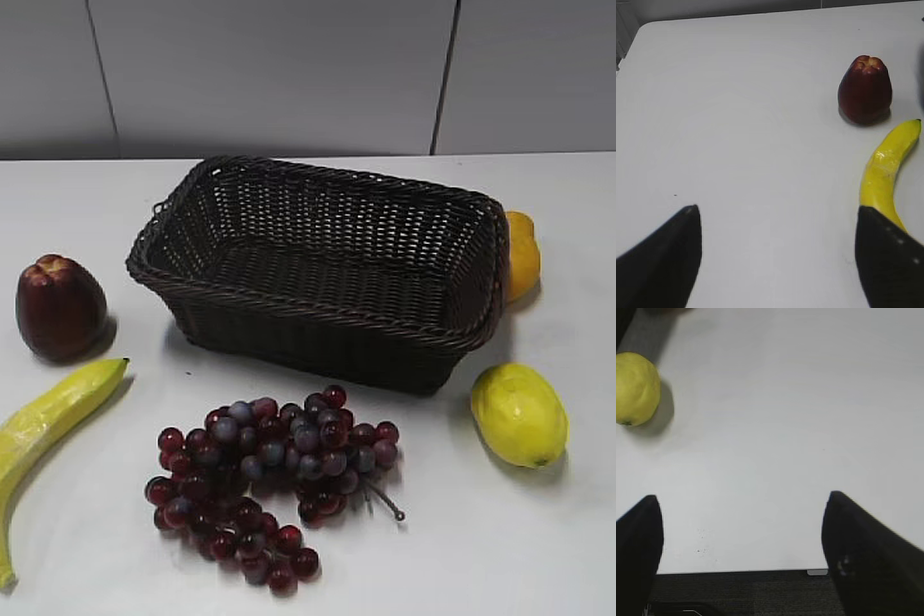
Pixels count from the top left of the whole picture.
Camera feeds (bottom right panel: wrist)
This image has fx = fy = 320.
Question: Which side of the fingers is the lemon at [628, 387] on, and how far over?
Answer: Left: 11.1 cm

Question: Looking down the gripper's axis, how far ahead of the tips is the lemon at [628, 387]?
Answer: 22.5 cm

